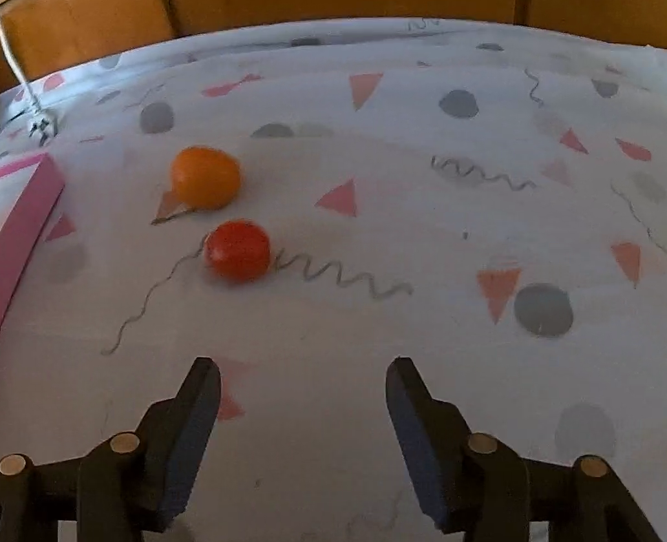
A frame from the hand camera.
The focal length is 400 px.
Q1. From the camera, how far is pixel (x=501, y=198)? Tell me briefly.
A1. 20.9 centimeters from the camera.

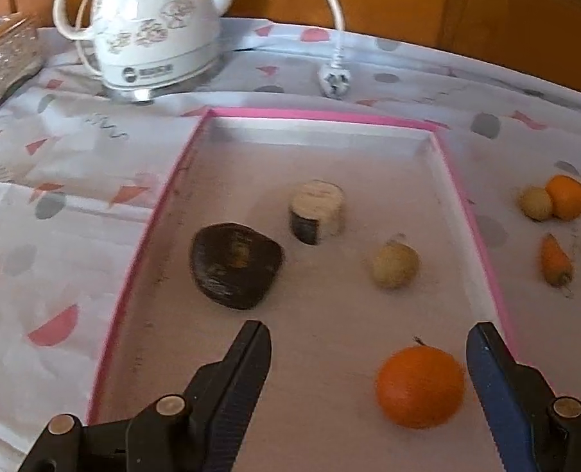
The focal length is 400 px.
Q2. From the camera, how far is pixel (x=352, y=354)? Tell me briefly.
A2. 18.9 centimeters from the camera.

